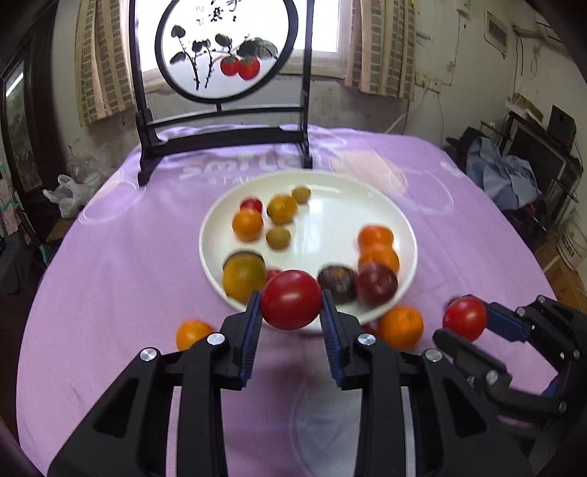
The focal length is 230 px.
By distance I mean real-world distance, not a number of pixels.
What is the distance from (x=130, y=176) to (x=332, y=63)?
37.24 inches

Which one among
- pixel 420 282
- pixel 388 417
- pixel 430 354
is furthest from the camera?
pixel 420 282

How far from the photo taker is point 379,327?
0.185 m

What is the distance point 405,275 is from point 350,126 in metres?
1.036

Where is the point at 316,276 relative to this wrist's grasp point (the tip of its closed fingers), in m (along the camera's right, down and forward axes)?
(0.028, 0.003, 0.111)

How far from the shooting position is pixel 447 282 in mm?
240

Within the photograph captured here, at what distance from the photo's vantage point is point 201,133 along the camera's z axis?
0.411 m

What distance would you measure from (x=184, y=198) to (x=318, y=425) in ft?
1.153

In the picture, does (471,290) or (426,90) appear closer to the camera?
(471,290)

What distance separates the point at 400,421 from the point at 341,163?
44.3 centimetres

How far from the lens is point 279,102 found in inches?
36.06

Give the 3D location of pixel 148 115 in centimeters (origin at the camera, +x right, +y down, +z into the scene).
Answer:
(-30.4, -27.1, 35.6)

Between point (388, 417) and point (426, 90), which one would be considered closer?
point (388, 417)

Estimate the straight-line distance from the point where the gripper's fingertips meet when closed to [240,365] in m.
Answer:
0.063

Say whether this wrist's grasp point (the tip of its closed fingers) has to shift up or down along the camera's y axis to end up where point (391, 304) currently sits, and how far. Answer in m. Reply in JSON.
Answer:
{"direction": "down", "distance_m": 0.020}

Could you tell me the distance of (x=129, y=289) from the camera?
0.710 feet

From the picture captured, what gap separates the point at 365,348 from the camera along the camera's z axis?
0.239 feet

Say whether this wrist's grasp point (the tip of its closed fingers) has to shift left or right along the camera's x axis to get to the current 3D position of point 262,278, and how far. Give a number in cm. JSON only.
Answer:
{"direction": "left", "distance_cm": 2.4}

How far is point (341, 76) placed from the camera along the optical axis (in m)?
0.813

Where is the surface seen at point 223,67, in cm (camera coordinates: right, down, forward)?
(-12.3, -31.9, 31.0)

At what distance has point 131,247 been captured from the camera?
259 mm

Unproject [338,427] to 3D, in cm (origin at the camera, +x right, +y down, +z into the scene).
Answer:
(4.0, 15.5, 13.8)

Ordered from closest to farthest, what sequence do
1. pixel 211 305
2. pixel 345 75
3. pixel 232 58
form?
pixel 211 305, pixel 232 58, pixel 345 75

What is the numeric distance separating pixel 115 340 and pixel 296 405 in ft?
0.643

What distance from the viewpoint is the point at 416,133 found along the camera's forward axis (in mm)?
1004

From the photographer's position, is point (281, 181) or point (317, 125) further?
point (317, 125)

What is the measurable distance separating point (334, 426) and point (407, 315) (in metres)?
0.117
